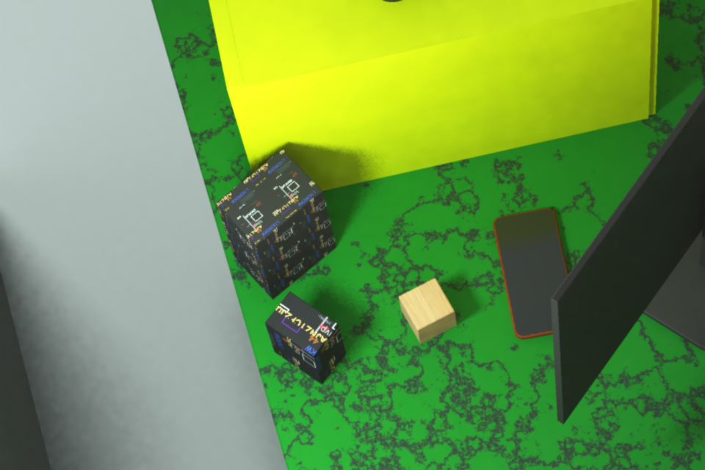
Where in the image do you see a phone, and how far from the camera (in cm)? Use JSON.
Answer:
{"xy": [530, 268], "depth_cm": 315.7}

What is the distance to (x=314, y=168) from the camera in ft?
10.380

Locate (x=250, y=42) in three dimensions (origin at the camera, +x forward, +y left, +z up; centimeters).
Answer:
(296.0, 10.9, 20.6)

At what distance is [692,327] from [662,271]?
0.145m

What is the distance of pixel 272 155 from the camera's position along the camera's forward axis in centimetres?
310.9

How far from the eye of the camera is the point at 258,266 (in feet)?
10.197

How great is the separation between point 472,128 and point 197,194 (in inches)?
35.23

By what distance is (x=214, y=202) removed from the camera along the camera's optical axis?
3231 millimetres

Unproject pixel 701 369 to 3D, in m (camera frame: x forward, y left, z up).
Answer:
(3.103, -0.391, -0.150)

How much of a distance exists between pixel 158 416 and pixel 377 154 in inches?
32.25

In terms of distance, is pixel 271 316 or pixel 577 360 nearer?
pixel 577 360

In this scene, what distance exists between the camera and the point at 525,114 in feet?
10.325

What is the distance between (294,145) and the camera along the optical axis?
10.163 feet

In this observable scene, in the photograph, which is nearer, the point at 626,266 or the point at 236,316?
the point at 626,266

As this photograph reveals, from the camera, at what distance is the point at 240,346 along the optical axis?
387.4 cm

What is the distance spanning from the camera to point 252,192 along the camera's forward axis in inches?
120.04

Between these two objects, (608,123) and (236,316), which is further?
(236,316)

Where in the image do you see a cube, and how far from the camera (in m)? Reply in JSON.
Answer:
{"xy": [427, 311], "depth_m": 3.107}

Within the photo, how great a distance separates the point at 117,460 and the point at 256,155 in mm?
857
